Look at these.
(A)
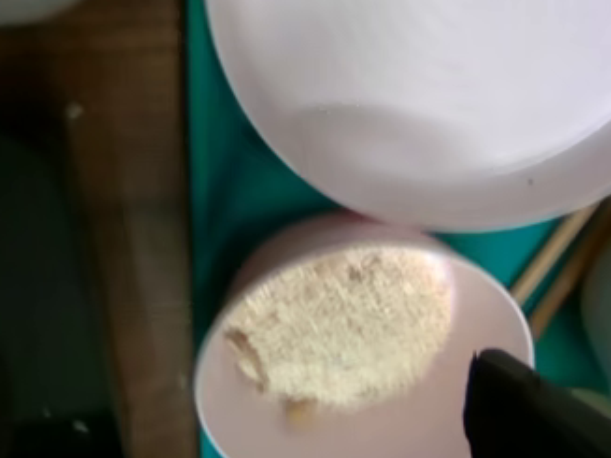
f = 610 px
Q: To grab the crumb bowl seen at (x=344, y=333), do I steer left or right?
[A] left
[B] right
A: B
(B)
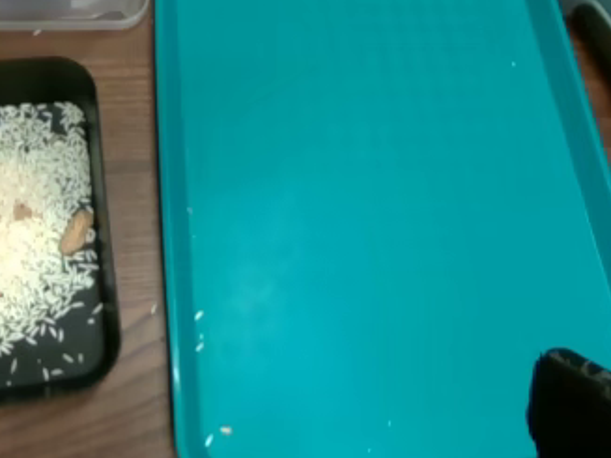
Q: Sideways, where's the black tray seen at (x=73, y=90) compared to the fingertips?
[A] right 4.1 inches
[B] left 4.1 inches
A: B
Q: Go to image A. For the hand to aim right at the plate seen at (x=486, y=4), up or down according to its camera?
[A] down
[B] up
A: B
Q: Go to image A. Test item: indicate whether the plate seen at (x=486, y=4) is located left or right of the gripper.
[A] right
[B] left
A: A
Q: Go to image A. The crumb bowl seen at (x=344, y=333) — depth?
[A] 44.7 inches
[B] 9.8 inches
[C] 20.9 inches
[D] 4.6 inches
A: B
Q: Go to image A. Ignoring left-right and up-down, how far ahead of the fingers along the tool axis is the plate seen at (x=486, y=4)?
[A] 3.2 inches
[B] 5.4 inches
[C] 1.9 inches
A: B
